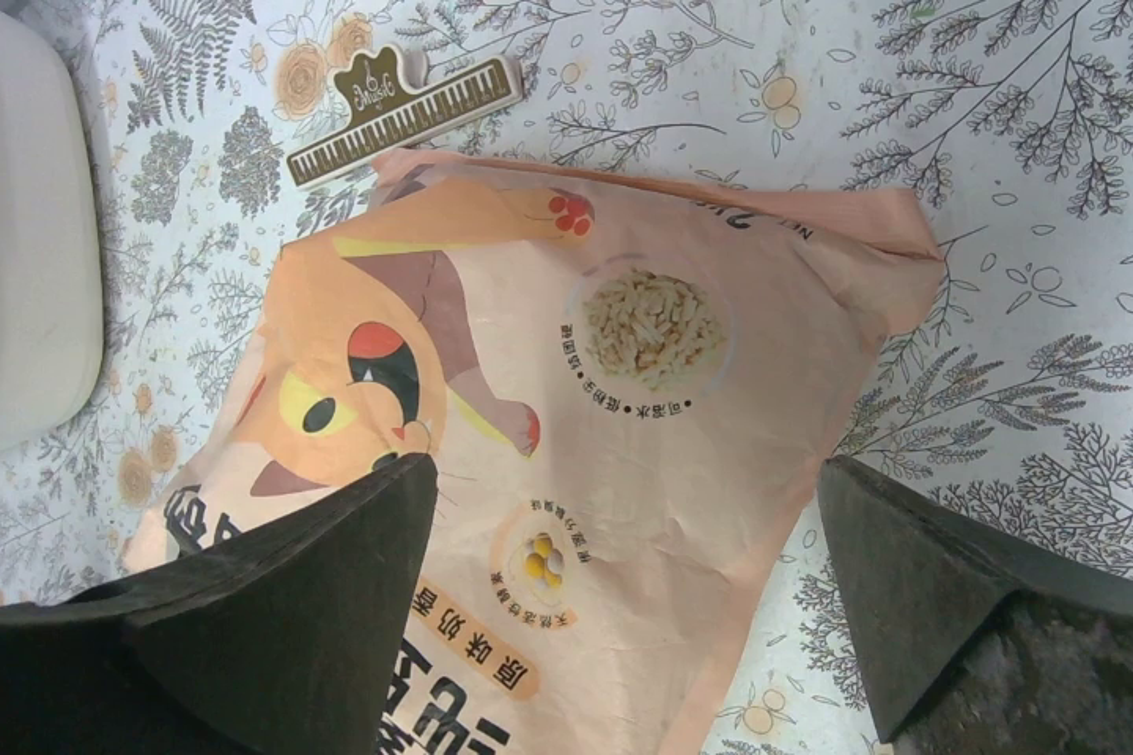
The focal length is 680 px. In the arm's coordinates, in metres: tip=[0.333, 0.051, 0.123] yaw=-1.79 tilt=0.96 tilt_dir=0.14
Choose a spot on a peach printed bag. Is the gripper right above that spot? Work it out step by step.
Peach printed bag: at (597, 334)
Going straight down, the gripper lands at: (700, 450)
Error right in the image ≈ -0.028 m
Error up in the image ≈ 0.033 m
Image right, in the arm's axes = (cos(yaw), sin(yaw)) = (cos(-1.79), sin(-1.79)) = (-0.217, -0.976)
Image up, in the arm's axes = (-sin(yaw), cos(yaw)) = (0.976, -0.217)
Move = error right · image right + error up · image up = -0.028 · (-0.217, -0.976) + 0.033 · (0.976, -0.217) = (0.038, 0.020) m
Goal = tip + move = (0.333, 0.051) + (0.038, 0.020) = (0.371, 0.071) m
Length of the move = √(0.038² + 0.020²) = 0.043 m
Lined up (within 0.02 m)? 0.043 ≥ 0.02, so no
